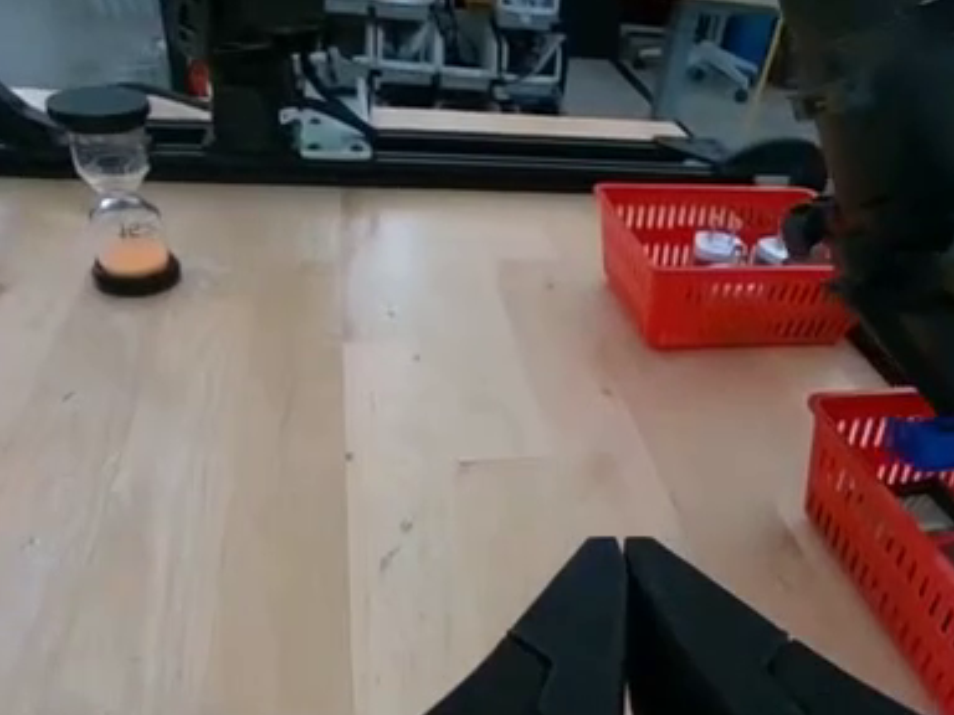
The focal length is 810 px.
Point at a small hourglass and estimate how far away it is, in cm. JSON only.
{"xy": [103, 112], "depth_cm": 38.9}
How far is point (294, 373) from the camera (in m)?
0.404
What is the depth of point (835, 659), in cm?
30.3
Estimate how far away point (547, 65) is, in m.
2.025
